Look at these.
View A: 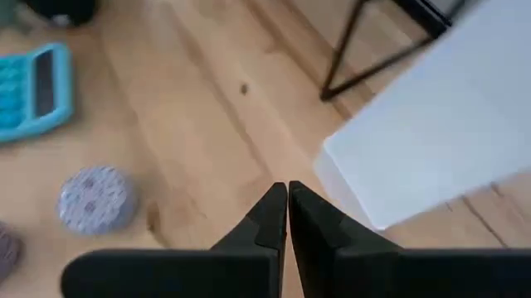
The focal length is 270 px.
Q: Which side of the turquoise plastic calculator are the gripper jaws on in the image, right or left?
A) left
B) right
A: B
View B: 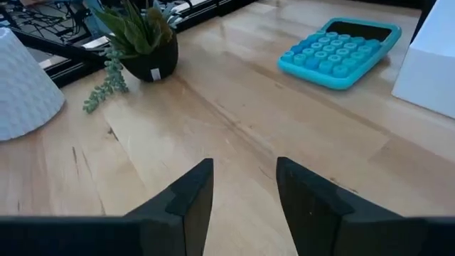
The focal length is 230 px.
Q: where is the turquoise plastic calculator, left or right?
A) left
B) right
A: B
